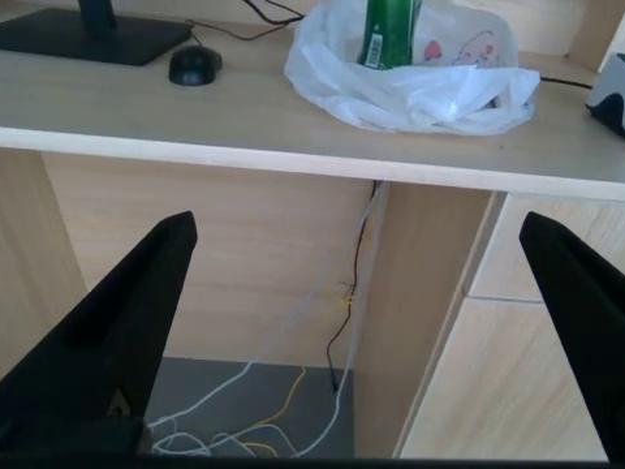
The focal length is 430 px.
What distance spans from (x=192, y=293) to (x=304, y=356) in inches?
13.96

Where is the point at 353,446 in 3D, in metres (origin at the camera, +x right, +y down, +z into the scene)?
(0.105, 0.534, 1.049)

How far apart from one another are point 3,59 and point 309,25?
0.343 m

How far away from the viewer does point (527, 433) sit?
1.886 ft

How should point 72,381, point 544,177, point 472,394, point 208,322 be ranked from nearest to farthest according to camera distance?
point 72,381 → point 544,177 → point 472,394 → point 208,322

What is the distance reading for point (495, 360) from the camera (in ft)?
1.614

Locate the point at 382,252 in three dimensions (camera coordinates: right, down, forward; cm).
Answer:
(14.2, 3.7, 85.0)

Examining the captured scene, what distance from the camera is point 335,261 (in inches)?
38.21

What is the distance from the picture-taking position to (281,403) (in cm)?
112.1

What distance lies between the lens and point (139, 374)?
91mm

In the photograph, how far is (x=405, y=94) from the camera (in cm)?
32.1

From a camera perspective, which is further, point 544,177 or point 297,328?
point 297,328

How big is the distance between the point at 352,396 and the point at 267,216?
55.7cm

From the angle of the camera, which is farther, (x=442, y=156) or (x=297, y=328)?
(x=297, y=328)

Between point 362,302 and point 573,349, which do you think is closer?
point 573,349

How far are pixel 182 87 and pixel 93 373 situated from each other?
1.411 feet

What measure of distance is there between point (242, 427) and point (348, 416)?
0.894 feet

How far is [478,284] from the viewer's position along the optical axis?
1.383ft

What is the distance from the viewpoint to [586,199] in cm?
35.1

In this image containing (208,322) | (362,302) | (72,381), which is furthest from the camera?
(208,322)

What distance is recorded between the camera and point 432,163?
1.144 feet

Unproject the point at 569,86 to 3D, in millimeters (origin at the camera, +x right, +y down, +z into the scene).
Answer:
(351, -201, 563)

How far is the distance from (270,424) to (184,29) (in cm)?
91.7
